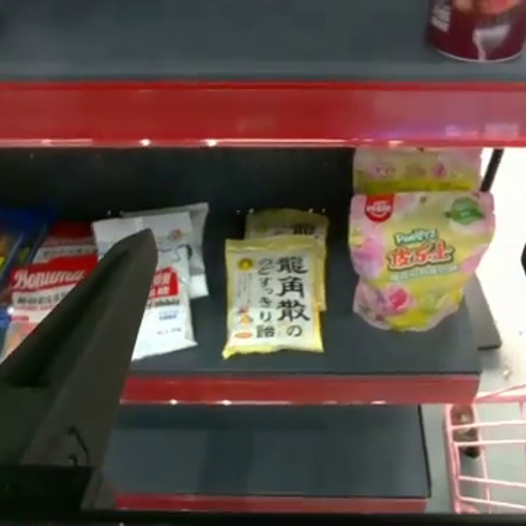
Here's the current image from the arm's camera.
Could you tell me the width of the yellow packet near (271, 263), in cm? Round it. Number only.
12
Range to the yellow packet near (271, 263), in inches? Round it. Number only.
27
